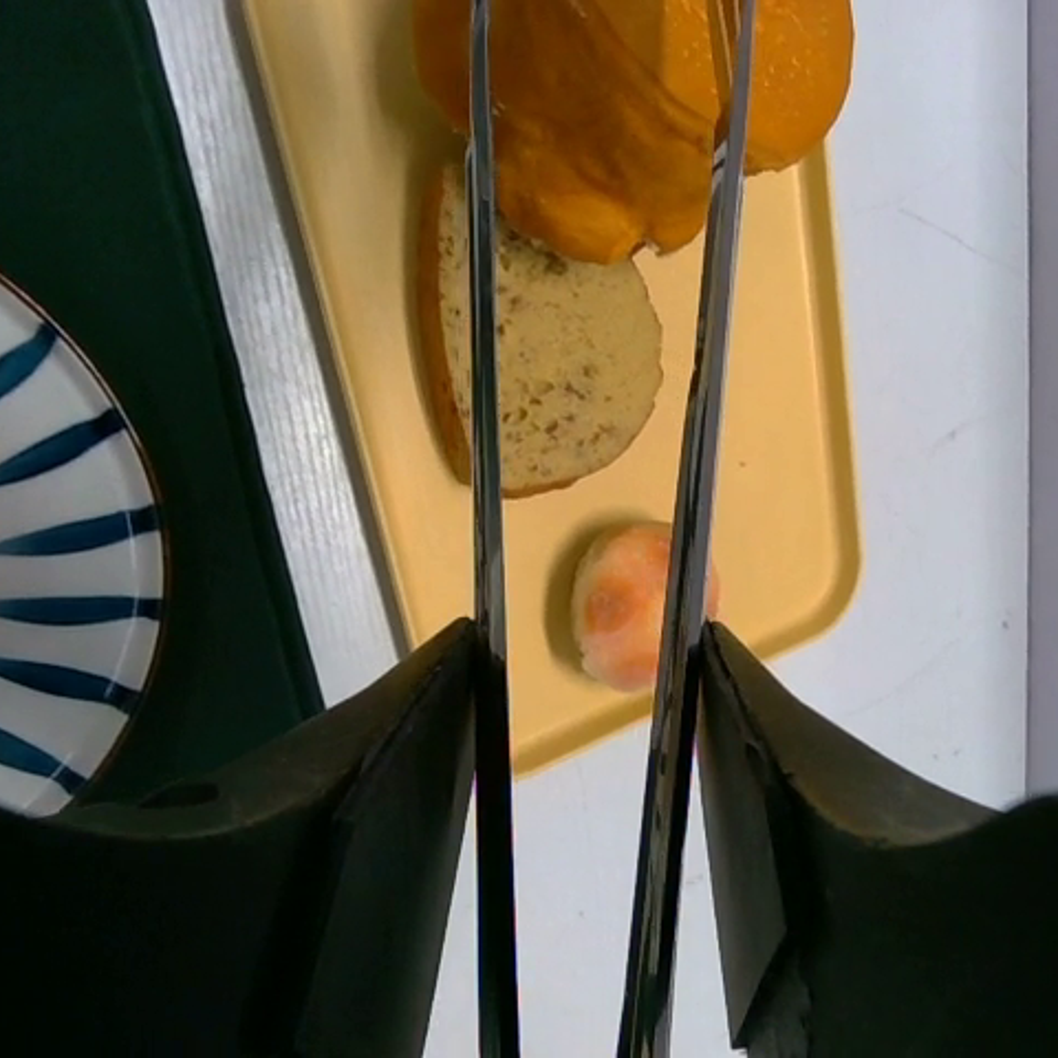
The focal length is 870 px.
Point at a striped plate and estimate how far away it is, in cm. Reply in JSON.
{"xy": [29, 693], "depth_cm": 24.1}
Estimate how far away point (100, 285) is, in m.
0.231
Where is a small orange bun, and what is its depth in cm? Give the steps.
Position in the image: (620, 578)
Edges: (609, 685), (626, 527)
Apparent size = sqrt((626 - 609)**2 + (685 - 527)**2) = 159 px
Real size ~ 6.1 cm
Depth = focal length * real size / apparent size = 870 * 6.1 / 159 = 33.4 cm
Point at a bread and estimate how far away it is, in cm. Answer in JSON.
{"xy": [576, 325], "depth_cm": 30.0}
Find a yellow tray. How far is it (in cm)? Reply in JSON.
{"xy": [362, 137], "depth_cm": 27.3}
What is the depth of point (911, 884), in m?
0.046
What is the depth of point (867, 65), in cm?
38.3
